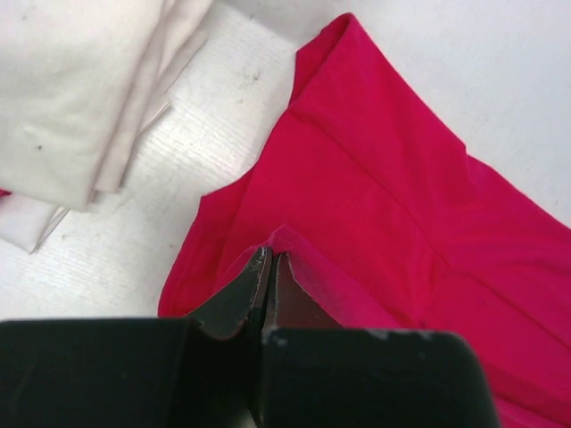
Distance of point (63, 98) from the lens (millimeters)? The depth is 190 millimeters.
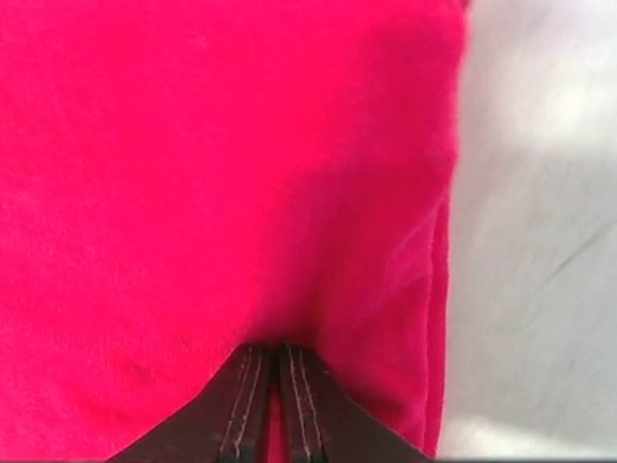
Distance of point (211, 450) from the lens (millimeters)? The depth is 80 millimeters.
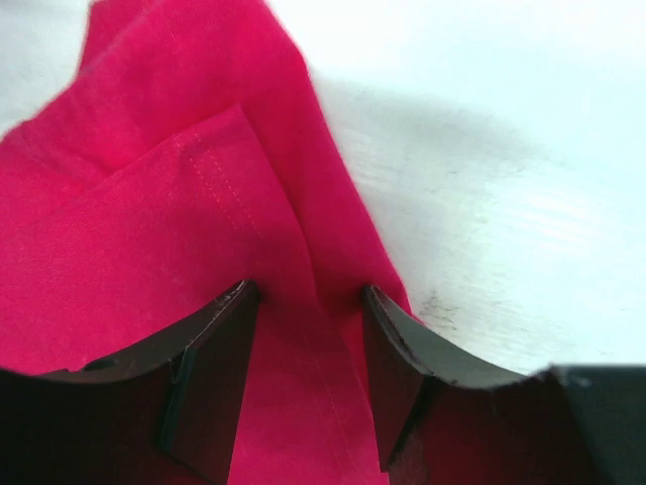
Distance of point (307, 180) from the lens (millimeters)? The depth is 143 millimeters.
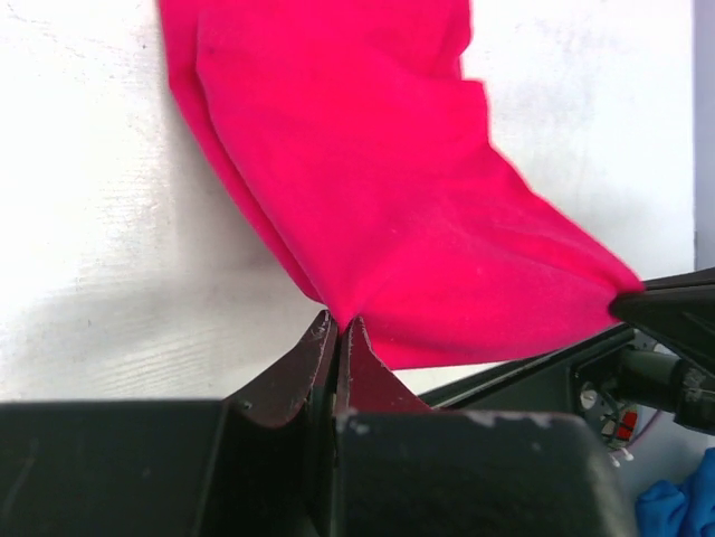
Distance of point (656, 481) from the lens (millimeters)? The depth is 582 millimeters.
